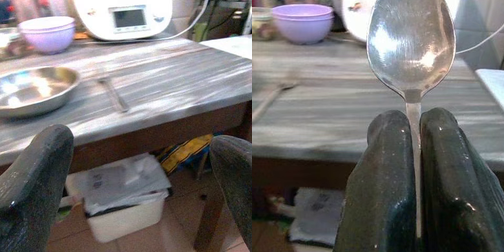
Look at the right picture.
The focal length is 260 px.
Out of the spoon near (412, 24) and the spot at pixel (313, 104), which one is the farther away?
the spot at pixel (313, 104)
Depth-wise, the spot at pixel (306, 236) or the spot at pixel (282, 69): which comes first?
the spot at pixel (282, 69)
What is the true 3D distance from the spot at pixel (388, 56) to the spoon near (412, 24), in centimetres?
1.9 cm
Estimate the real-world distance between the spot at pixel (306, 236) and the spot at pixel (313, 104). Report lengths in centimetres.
50.2 cm
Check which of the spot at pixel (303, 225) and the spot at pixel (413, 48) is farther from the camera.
the spot at pixel (303, 225)
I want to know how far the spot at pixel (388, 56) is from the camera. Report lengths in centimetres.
12.0 cm
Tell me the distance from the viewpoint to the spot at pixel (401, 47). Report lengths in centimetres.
11.9 cm
